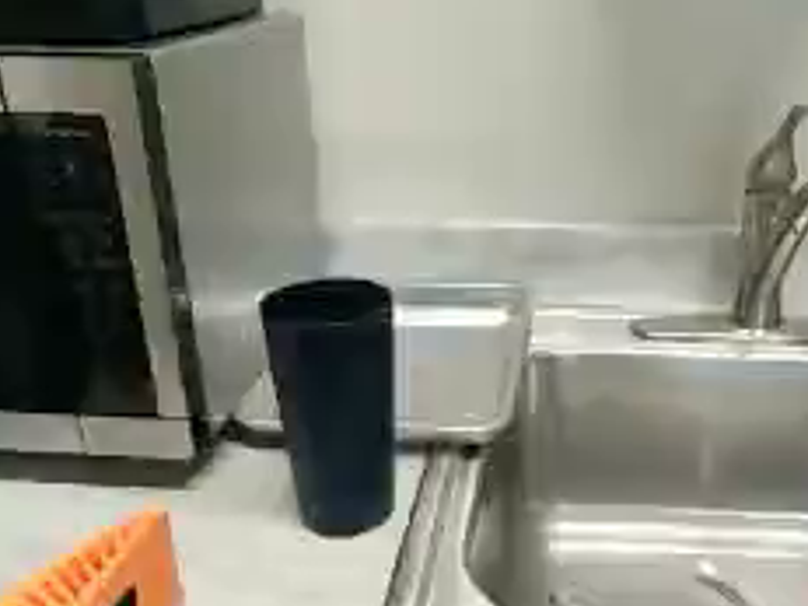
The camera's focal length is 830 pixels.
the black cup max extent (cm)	18
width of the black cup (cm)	8
